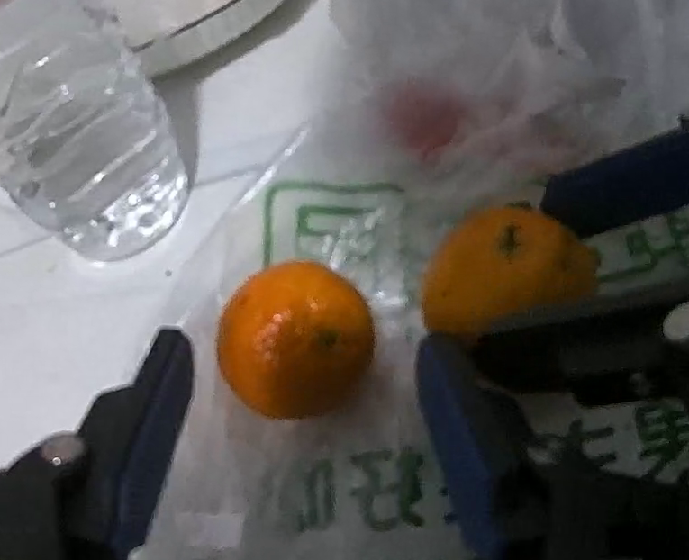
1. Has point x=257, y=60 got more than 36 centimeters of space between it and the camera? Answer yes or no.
no
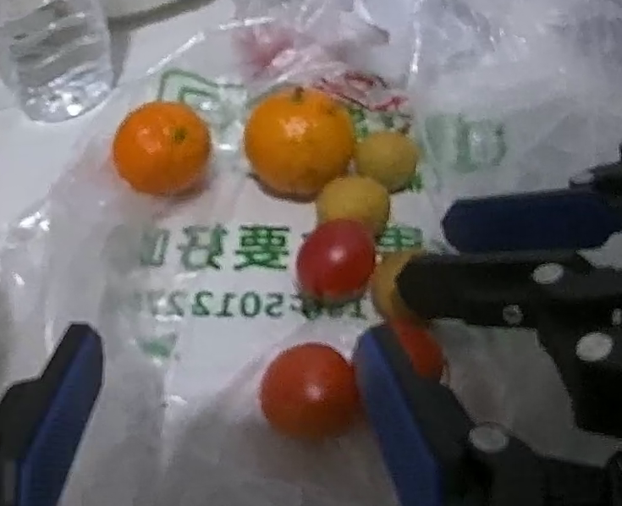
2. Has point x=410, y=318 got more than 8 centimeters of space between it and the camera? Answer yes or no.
yes
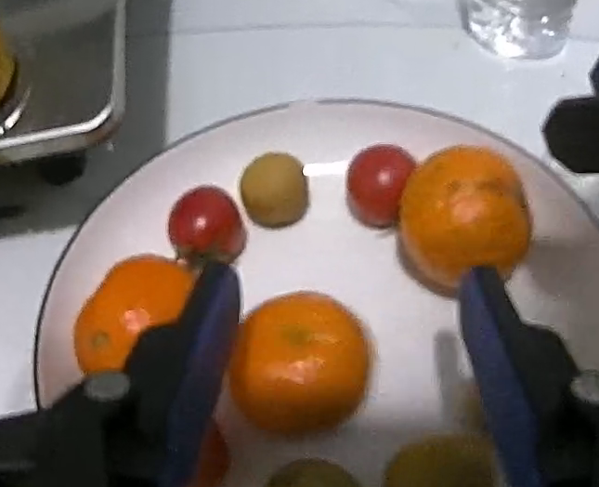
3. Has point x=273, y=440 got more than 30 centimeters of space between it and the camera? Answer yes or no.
no
